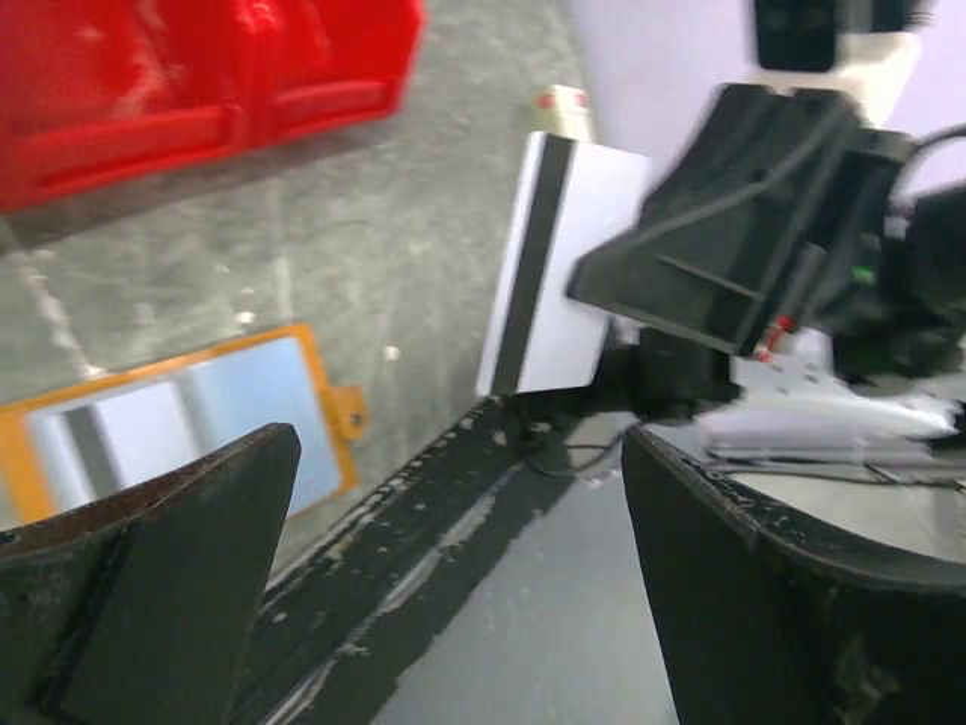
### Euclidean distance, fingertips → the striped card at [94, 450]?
0.203 m

